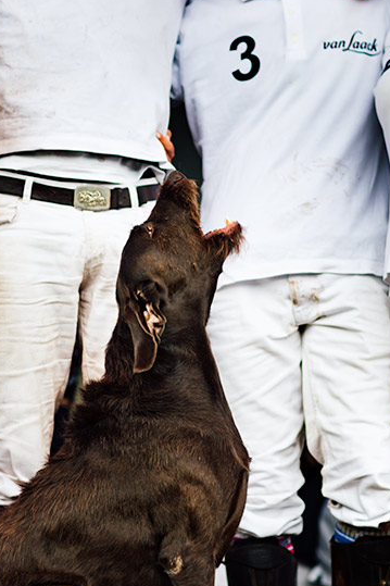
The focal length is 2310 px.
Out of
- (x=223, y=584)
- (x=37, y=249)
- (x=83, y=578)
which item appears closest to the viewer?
(x=83, y=578)

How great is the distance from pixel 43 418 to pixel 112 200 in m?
0.87

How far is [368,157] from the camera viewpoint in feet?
30.3

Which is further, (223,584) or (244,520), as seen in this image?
(223,584)

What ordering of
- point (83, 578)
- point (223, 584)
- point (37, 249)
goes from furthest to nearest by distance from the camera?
point (223, 584)
point (37, 249)
point (83, 578)

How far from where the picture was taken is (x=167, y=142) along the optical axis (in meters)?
9.03

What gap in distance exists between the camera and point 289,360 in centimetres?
872

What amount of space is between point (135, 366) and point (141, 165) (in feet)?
7.26

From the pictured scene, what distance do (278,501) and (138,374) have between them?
150 centimetres

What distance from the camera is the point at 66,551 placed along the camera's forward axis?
6685mm

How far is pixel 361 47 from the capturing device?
926 cm

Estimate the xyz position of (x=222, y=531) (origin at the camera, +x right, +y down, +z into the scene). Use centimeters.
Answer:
(8, 71, 695)

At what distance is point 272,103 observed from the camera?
361 inches

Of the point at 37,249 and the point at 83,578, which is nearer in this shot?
the point at 83,578

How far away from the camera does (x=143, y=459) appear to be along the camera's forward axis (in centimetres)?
690

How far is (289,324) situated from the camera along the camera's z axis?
8.71 meters

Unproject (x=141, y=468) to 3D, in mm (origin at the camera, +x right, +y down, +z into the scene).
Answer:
(-158, 520, 6878)

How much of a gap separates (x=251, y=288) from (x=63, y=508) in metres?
2.20

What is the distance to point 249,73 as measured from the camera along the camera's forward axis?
924cm

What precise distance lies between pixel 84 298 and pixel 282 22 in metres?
1.50

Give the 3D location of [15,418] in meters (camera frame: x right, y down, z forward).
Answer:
(-0.63, 0.44, 8.16)

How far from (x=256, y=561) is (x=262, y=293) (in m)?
1.08

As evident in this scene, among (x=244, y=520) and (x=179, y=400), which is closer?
(x=179, y=400)
